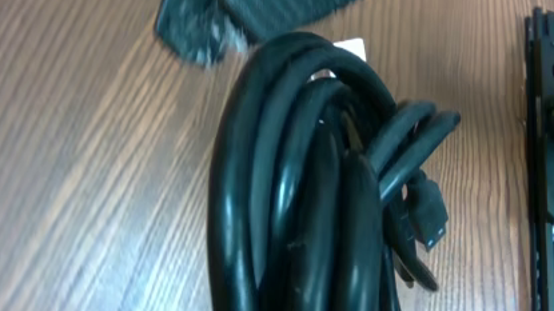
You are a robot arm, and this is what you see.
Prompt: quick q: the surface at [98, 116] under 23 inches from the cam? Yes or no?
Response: Yes

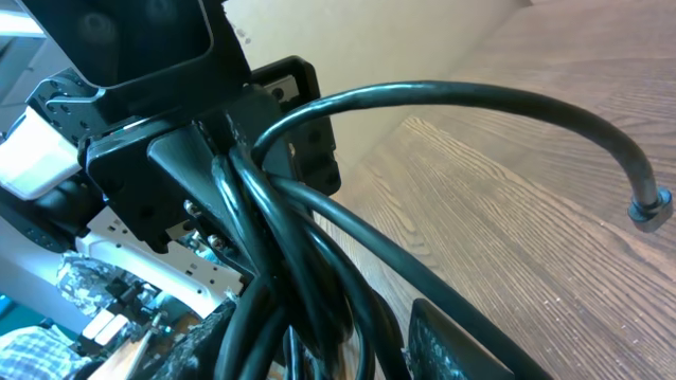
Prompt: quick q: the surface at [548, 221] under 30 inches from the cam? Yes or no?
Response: Yes

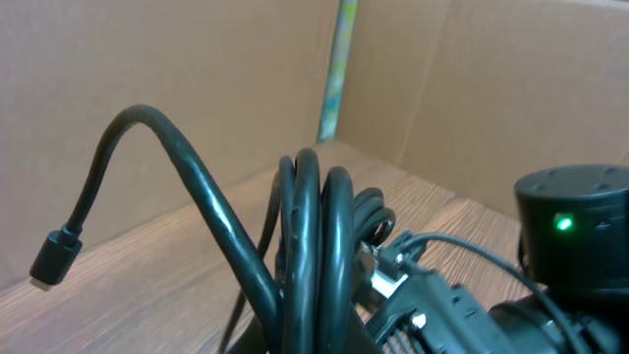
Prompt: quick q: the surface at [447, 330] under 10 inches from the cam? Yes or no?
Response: Yes

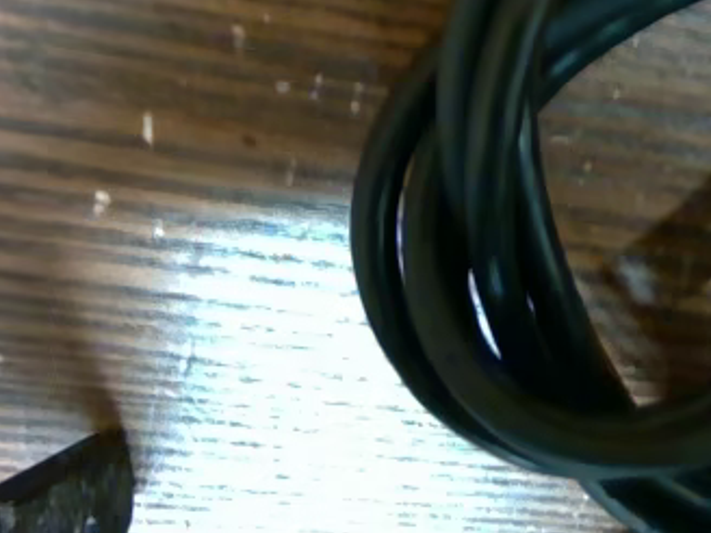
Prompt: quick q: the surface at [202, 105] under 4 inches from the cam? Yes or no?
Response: Yes

